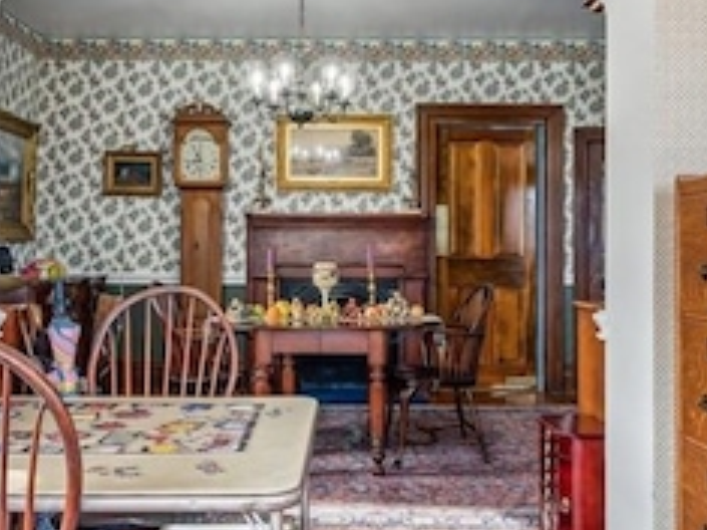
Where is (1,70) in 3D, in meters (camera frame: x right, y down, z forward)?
(-2.46, -1.35, 6.66)

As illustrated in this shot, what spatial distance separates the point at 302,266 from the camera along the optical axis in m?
7.68

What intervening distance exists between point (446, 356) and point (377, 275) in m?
1.96

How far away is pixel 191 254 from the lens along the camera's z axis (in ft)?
25.3

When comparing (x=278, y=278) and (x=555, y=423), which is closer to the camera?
(x=555, y=423)

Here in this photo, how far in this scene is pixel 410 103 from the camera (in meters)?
7.83

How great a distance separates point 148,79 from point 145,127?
15.2 inches

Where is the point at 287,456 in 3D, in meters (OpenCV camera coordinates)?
(-0.14, 0.39, 1.97)

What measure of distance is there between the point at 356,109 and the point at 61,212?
8.19ft

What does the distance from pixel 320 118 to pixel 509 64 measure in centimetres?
159

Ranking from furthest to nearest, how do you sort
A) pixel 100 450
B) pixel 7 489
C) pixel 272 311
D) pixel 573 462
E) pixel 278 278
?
pixel 278 278, pixel 272 311, pixel 573 462, pixel 100 450, pixel 7 489

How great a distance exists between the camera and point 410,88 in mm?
7839

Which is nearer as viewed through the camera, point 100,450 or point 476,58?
point 100,450

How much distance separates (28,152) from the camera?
283 inches

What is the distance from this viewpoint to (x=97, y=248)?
304 inches

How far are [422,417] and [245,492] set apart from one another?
17.1 ft

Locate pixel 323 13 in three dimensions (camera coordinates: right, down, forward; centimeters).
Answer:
(-23, -181, 702)

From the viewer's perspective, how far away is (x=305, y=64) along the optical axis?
7.73 metres

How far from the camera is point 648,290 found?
9.32ft

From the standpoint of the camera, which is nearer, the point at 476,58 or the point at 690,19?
the point at 690,19

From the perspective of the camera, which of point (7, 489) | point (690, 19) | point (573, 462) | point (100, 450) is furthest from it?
point (573, 462)

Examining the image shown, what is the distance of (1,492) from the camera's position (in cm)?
155

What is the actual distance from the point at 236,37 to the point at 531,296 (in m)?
3.19
